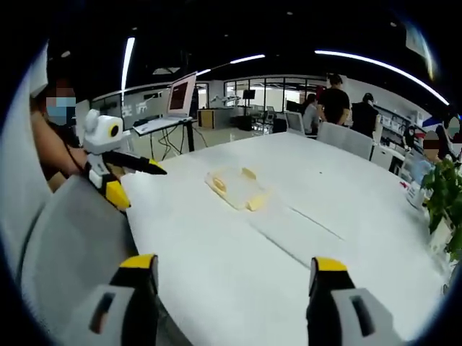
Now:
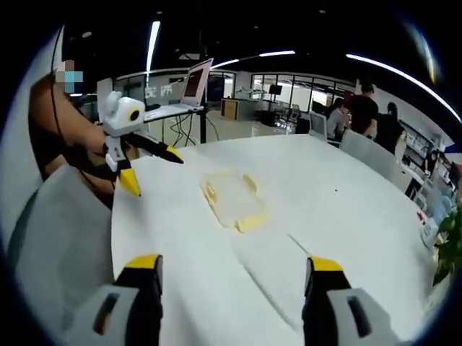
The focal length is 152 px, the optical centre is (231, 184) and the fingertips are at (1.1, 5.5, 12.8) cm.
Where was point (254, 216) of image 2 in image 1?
[260, 197]
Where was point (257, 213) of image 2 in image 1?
[262, 194]
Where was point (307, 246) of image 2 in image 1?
[309, 214]
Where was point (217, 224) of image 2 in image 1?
[231, 209]
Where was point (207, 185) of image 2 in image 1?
[215, 180]
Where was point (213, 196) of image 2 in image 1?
[222, 187]
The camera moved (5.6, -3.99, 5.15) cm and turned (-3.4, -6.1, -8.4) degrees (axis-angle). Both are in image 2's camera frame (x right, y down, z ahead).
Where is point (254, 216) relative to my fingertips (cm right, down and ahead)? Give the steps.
In image 1: (260, 197)
Lens distortion: small
Corrected for the turn = (260, 197) rotated by (3.4, 6.1, 8.4) degrees = (275, 194)
Shift in y = 194 − 216 = -22 px
Pixels from centre = 194 − 184 = 10 px
Depth = (focal length × move down − pixels from centre × move ahead) ÷ shift = (152 × (-3.99) − 10 × 5.15) ÷ (-22) = (-606.48 − 51.5) ÷ (-22) = -657.98 ÷ (-22) = 29.9 cm
Right of the camera ≈ 4.5 cm
Down from the camera ≈ 6.5 cm
From the fingertips = (right, down, depth) − fingertips = (4.5, 6.5, 29.9) − (1.1, 5.5, 12.8) = (3.4, 1.0, 17.1) cm
If I closed now, would that point be between the fingertips? no
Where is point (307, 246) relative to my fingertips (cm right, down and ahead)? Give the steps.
In image 1: (309, 214)
Lens distortion: too large to triangulate
Depth by eye ≈ 24.3 cm
Right of the camera ≈ 14.3 cm
Down from the camera ≈ 11.7 cm
From the fingertips = (right, down, depth) − fingertips = (14.3, 11.7, 24.3) − (1.1, 5.5, 12.8) = (13.2, 6.2, 11.5) cm
If I closed now, would that point be between the fingertips? no
